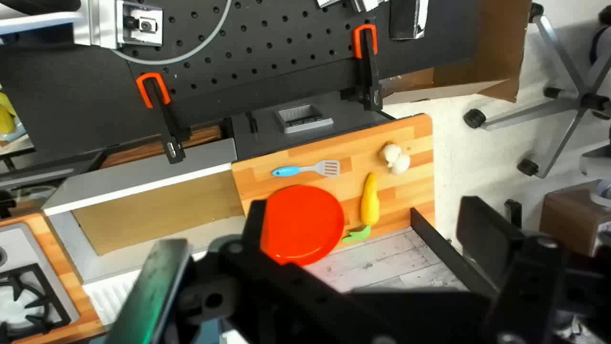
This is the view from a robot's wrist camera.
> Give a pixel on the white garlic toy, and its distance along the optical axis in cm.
(396, 158), 70.8 cm
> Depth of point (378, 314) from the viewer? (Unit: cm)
8.7 cm
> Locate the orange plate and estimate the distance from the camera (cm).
(306, 224), 71.8 cm
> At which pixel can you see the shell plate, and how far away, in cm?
I can't find the shell plate in this picture.
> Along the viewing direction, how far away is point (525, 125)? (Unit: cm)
174.3 cm
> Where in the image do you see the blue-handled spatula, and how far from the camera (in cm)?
(306, 169), 67.1 cm
